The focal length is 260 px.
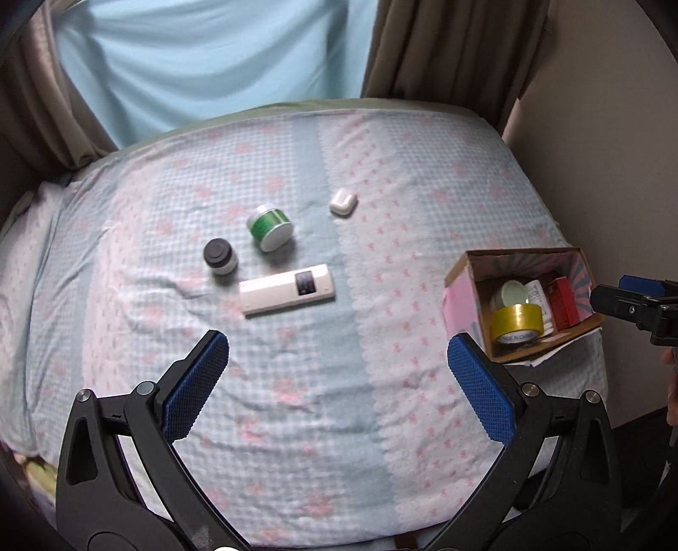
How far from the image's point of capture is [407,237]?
0.480m

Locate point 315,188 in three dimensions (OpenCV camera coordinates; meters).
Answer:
(-0.049, -0.148, 0.529)

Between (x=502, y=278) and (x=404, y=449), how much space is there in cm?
35.7

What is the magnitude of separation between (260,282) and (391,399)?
279 millimetres

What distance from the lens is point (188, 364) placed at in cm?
8.2

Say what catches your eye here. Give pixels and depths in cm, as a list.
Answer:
- remote (289, 292): 41.2 cm

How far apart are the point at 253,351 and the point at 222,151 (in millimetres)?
496

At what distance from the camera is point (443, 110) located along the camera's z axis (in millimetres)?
702

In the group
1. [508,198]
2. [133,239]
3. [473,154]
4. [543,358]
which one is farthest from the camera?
[473,154]

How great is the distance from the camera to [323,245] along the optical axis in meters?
0.473

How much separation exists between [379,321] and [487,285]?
221mm

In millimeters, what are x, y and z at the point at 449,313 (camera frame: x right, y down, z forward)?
(182, 87, 395)

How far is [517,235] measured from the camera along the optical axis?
0.490 metres

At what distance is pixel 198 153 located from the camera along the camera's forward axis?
578 millimetres

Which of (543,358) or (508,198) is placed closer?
(543,358)

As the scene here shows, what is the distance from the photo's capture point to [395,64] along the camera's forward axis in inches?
25.44

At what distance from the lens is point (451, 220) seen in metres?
0.501

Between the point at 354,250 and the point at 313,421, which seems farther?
the point at 354,250
